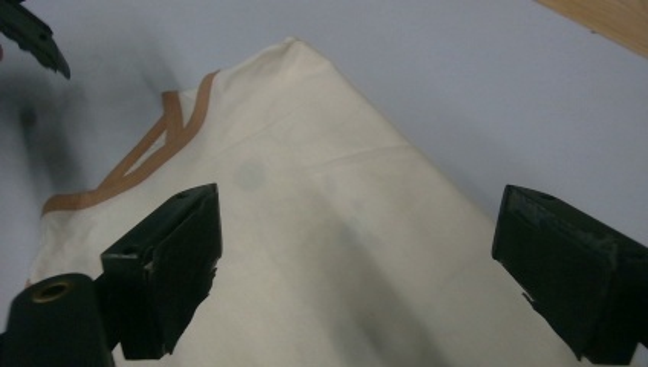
[request] Is the cream cloth seen at (329, 230) less than 280 mm away from where the picture was taken? Return JSON.
[reply] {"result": true}
[request] Is pixel (456, 309) less than 79 mm away from where the picture was taken? Return JSON.
[reply] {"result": false}
[request] Is pixel (330, 245) less than 140 mm away from where the picture was taken? Return JSON.
[reply] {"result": false}
[request] Is pixel (100, 300) less than 40 mm away from where the picture was taken? Return JSON.
[reply] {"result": false}
[request] Is pixel (589, 317) less than 37 mm away from where the picture was taken? Return JSON.
[reply] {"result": false}
[request] Is pixel (29, 246) less than 100 mm away from where the picture was taken? Return JSON.
[reply] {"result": false}
